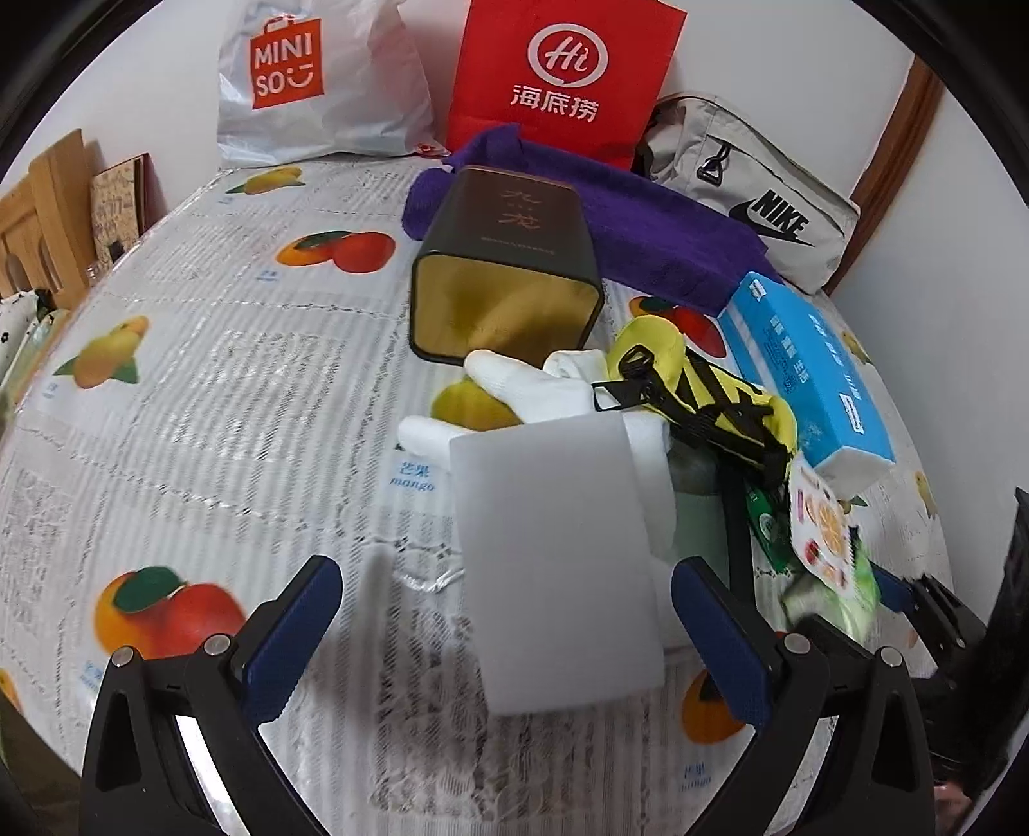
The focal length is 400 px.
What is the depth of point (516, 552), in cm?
9.9
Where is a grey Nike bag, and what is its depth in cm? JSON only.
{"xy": [705, 152], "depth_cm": 33.3}
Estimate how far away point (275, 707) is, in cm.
6.1
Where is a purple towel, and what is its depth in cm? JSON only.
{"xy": [634, 210], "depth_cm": 36.2}
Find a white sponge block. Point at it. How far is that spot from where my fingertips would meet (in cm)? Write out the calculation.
Where the fingertips would meet: pixel (507, 549), depth: about 13.1 cm
White sponge block: pixel (548, 512), depth: about 10.1 cm
Ahead = object depth - fingertip depth = 10.1 - 13.1 = -3.0 cm
Right of the fingertips: about 1.1 cm
Down from the fingertips: about -1.8 cm
Straight-line distance = sqrt(ahead^2 + right^2 + down^2) = sqrt((-3.0)^2 + 1.1^2 + (-1.8)^2) = 3.7 cm
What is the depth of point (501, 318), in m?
0.165
